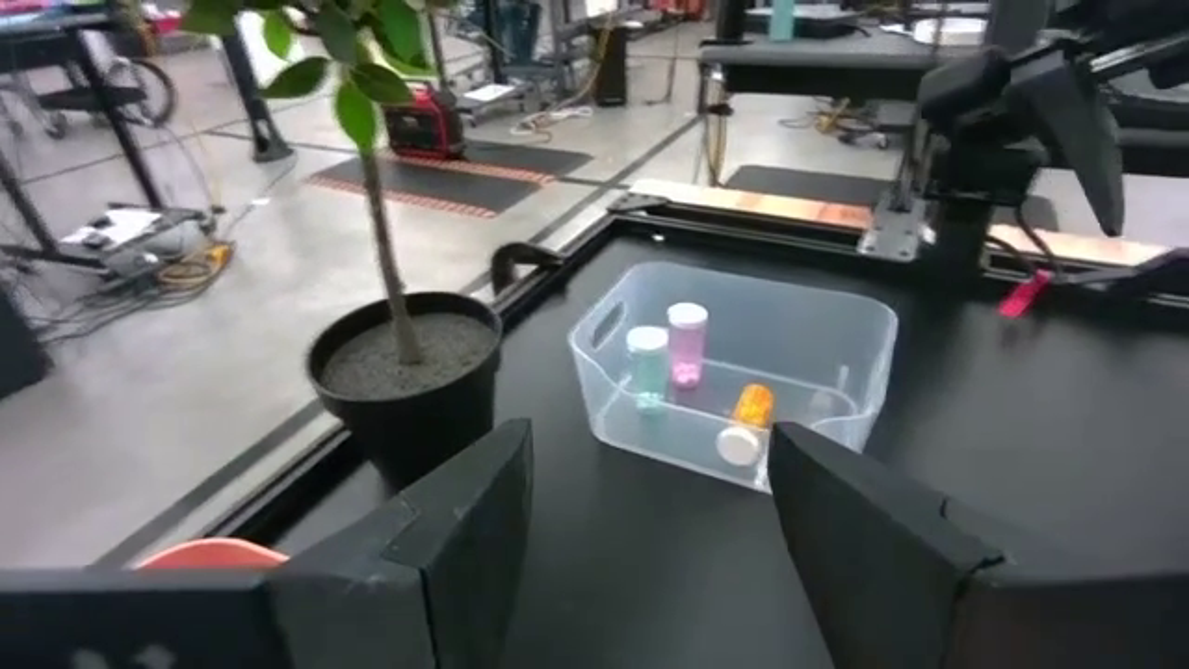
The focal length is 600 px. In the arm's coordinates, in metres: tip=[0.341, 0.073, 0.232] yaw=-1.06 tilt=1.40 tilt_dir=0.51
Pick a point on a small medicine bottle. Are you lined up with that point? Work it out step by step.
Small medicine bottle: pixel (740, 446)
Where the gripper would land if lowered straight down: below the image
Gap right in the image: about 0.073 m
Gap up in the image: about 0.201 m
Image right, in the arm's axes = (cos(yaw), sin(yaw)) = (cos(-1.06), sin(-1.06)) = (0.489, -0.872)
Image up, in the arm's axes = (-sin(yaw), cos(yaw)) = (0.872, 0.489)
Move = gap right * image right + gap up * image up = 0.073 * (0.489, -0.872) + 0.201 * (0.872, 0.489) = (0.211, 0.035) m
Goal = tip + move = (0.341, 0.073) + (0.211, 0.035) = (0.552, 0.108) m
Distance to move = sqrt(0.211^2 + 0.035^2) = 0.214 m
Lined up (within 0.02 m)? 0.214 >= 0.02, so no
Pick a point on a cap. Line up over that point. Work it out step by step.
Cap: pixel (645, 337)
Where the gripper would land if lowered straight down: below the image
Gap right in the image: about 0.019 m
Gap up in the image: about 0.282 m
Image right, in the arm's axes = (cos(yaw), sin(yaw)) = (cos(-1.06), sin(-1.06)) = (0.489, -0.872)
Image up, in the arm's axes = (-sin(yaw), cos(yaw)) = (0.872, 0.489)
Move = gap right * image right + gap up * image up = 0.019 * (0.489, -0.872) + 0.282 * (0.872, 0.489) = (0.255, 0.121) m
Goal = tip + move = (0.341, 0.073) + (0.255, 0.121) = (0.596, 0.194) m
Distance to move = sqrt(0.255^2 + 0.121^2) = 0.282 m
Lined up already (within 0.02 m)? 0.282 >= 0.02, so no
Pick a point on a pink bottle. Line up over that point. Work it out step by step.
Pink bottle: pixel (688, 314)
Where the gripper would land if lowered straight down: below the image
Gap right in the image: about 0.052 m
Gap up in the image: about 0.308 m
Image right, in the arm's axes = (cos(yaw), sin(yaw)) = (cos(-1.06), sin(-1.06)) = (0.489, -0.872)
Image up, in the arm's axes = (-sin(yaw), cos(yaw)) = (0.872, 0.489)
Move = gap right * image right + gap up * image up = 0.052 * (0.489, -0.872) + 0.308 * (0.872, 0.489) = (0.294, 0.105) m
Goal = tip + move = (0.341, 0.073) + (0.294, 0.105) = (0.635, 0.178) m
Distance to move = sqrt(0.294^2 + 0.105^2) = 0.312 m
Lined up already (within 0.02 m)? 0.312 >= 0.02, so no
